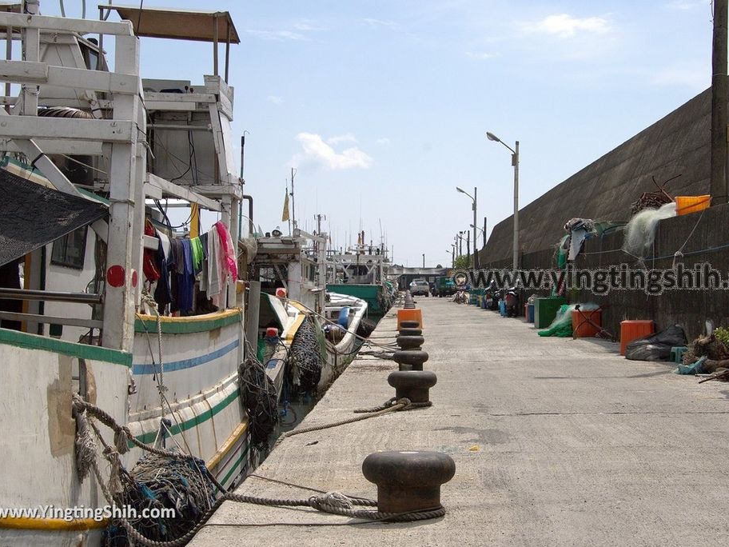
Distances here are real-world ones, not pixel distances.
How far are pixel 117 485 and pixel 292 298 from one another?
15.5 metres

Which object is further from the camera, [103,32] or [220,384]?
[220,384]

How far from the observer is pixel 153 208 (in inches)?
431

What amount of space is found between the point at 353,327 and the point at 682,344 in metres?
12.3

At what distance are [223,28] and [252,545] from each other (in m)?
8.88

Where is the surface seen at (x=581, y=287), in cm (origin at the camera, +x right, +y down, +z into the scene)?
(585, 38, 2209)

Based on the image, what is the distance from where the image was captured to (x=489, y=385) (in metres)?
11.7

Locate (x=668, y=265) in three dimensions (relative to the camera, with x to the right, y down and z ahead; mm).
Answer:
(5797, -160, 15580)

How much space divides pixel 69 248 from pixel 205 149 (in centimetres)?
383

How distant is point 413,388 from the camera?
9.62 m

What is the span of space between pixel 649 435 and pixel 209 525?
4.26 m

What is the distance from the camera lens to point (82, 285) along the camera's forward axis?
8317 mm

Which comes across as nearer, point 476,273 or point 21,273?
point 21,273

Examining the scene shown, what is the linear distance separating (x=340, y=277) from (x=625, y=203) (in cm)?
1612

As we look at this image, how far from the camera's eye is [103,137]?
242 inches

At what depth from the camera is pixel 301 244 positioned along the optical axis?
70.6ft

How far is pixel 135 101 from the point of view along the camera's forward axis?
20.9 ft

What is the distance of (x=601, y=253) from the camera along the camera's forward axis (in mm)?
19980

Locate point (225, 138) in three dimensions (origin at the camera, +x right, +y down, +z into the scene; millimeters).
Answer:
(-1835, -1783, 10938)

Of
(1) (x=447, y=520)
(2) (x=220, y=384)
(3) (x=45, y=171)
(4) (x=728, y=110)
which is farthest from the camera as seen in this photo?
(4) (x=728, y=110)

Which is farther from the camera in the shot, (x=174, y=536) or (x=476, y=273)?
(x=476, y=273)

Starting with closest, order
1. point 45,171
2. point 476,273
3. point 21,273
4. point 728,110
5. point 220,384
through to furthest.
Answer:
1. point 45,171
2. point 21,273
3. point 220,384
4. point 728,110
5. point 476,273

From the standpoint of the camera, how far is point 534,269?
30798 millimetres
